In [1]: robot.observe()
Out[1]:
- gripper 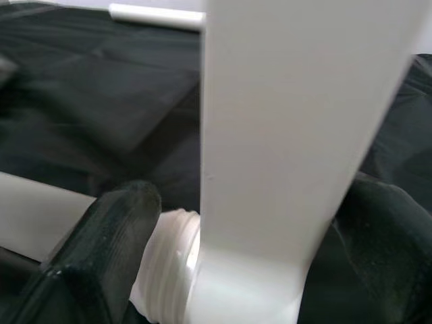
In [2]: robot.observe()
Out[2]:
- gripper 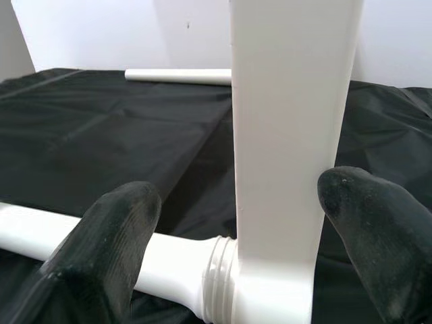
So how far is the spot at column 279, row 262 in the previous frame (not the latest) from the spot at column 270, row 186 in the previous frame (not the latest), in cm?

2.9

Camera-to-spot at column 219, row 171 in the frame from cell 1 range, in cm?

6.9

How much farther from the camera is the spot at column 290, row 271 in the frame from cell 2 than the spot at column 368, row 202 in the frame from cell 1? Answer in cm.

6.2

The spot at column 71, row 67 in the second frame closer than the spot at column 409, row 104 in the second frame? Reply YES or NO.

NO

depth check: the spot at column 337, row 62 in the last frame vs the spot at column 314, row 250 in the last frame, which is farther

spot at column 314, row 250 in the last frame

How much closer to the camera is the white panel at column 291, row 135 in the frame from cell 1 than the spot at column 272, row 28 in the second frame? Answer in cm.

2.7

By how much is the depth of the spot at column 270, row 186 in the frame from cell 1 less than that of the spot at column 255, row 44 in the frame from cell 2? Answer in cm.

2.2

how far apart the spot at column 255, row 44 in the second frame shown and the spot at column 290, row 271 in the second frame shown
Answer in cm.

10.4

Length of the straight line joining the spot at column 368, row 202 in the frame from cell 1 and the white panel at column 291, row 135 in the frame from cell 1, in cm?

3.0

